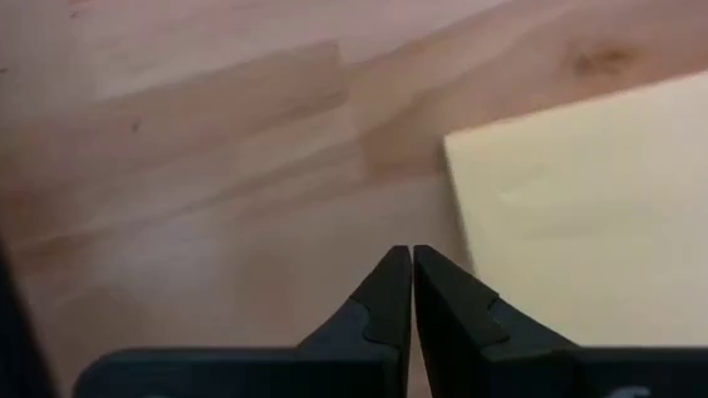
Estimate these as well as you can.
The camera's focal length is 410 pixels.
(1) How far from the camera would you say the spot at (x=70, y=91) is?
A) 122 millimeters B) 86 millimeters C) 60 millimeters
Solution: A
(2) How far into the scene is the spot at (x=455, y=384), counting from the camera?
A) 68 millimeters B) 36 millimeters C) 19 millimeters
Solution: A
(3) how far away is the spot at (x=584, y=192) from the camera in this shot
A) 46 millimeters B) 111 millimeters C) 173 millimeters D) 71 millimeters
Solution: B
